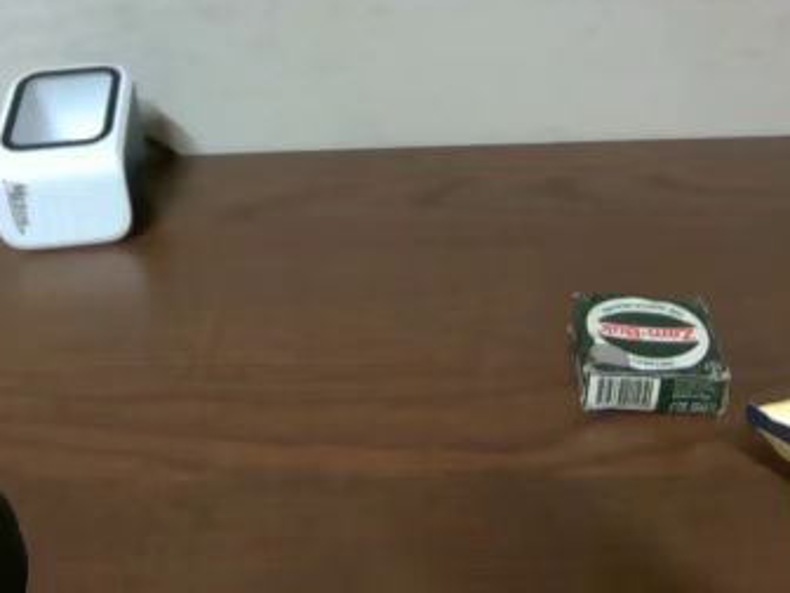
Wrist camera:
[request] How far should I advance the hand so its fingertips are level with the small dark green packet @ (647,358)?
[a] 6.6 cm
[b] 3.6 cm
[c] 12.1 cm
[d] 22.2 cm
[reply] d
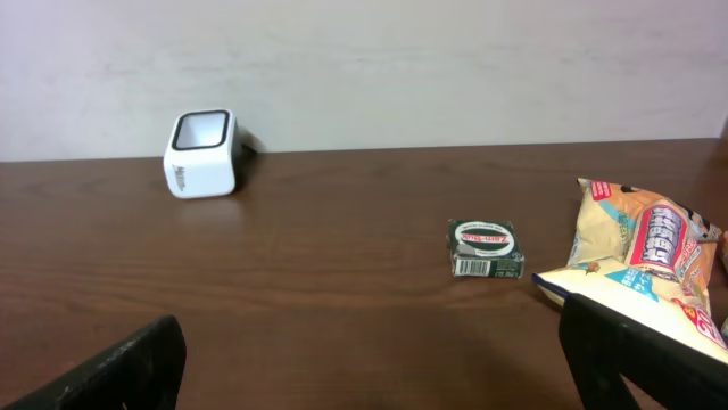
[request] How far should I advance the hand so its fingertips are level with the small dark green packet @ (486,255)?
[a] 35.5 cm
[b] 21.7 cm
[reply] b
